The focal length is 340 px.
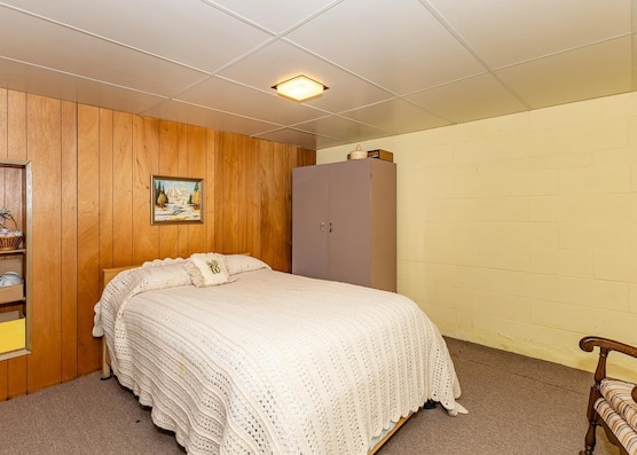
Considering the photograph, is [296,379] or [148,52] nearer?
[296,379]

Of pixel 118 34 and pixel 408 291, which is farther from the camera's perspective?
pixel 408 291

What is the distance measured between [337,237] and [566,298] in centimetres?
230

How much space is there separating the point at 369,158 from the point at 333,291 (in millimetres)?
1701

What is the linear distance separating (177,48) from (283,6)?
78cm

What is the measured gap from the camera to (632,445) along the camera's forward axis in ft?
4.61

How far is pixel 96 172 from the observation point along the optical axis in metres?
3.06

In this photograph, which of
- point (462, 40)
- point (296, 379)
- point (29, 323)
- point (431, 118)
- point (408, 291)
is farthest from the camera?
point (408, 291)

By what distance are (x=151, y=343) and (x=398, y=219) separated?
2.89 metres

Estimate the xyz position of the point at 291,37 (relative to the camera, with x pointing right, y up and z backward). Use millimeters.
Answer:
(-143, 1045, -1817)

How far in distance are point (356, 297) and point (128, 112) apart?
8.83 ft

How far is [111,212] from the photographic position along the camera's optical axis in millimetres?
3166

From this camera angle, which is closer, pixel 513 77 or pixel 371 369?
pixel 371 369

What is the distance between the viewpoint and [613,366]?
2647mm

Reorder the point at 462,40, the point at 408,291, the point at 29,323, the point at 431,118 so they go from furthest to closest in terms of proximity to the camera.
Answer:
the point at 408,291, the point at 431,118, the point at 29,323, the point at 462,40

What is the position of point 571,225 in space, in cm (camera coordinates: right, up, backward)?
(224, 2, -285)

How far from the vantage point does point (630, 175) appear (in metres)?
2.54

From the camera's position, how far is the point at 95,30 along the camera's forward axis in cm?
178

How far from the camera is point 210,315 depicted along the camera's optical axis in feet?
6.88

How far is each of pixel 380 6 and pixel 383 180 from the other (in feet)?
7.81

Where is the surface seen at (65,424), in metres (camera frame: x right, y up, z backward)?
(-1.65, -1.29, -2.36)

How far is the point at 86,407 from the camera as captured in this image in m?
2.56

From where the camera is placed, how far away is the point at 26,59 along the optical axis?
83.6 inches
